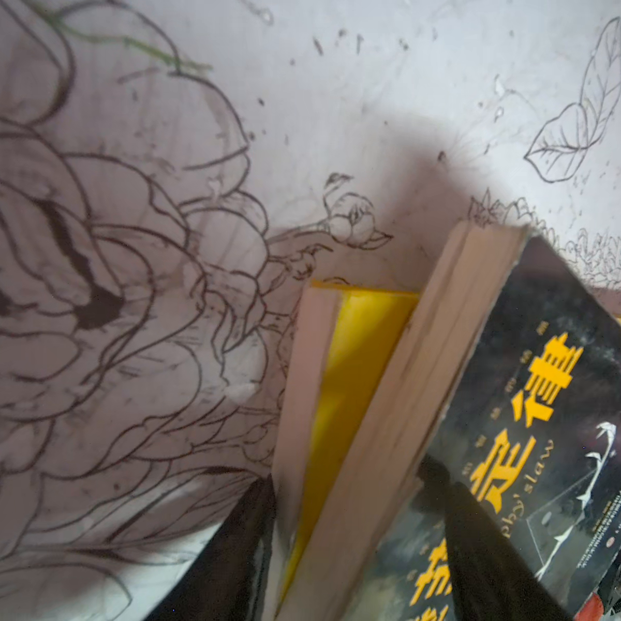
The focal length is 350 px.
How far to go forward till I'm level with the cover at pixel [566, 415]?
0.027 m
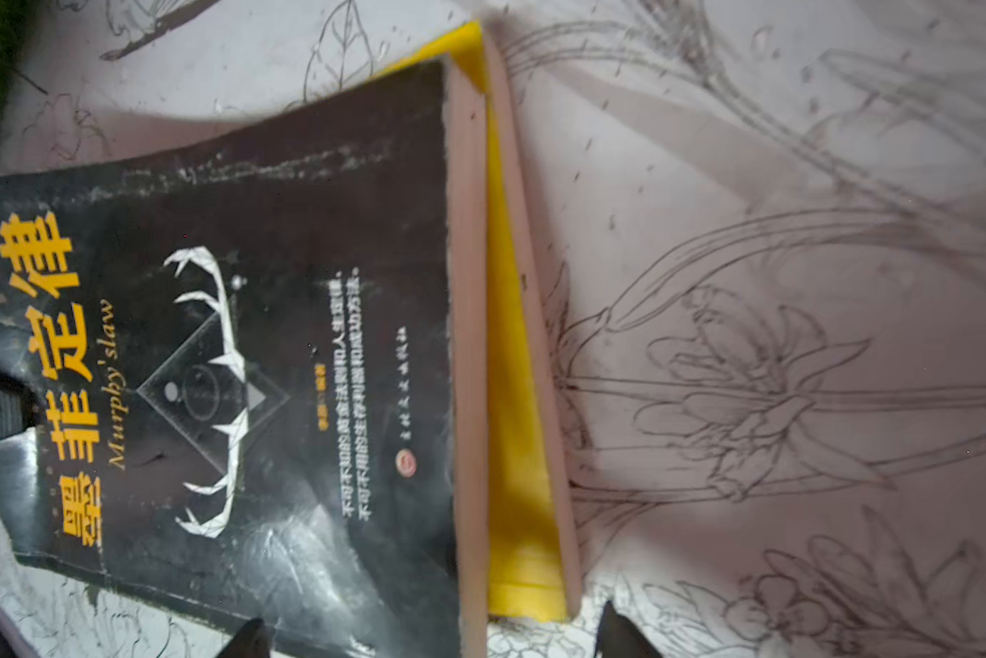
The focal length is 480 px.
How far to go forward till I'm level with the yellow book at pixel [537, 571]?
0.024 m
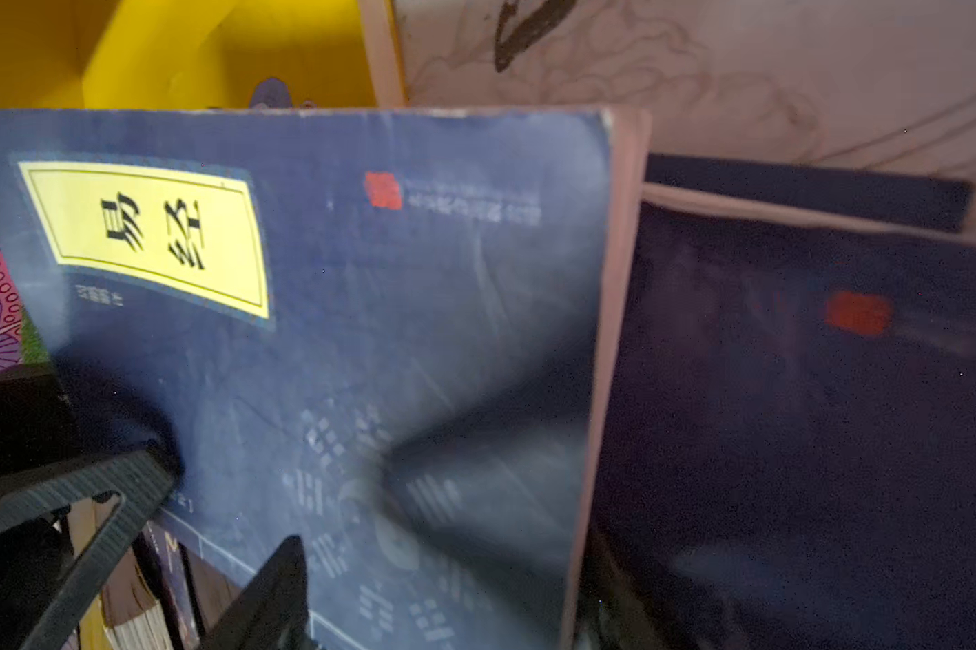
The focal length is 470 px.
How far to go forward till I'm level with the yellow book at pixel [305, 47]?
0.123 m
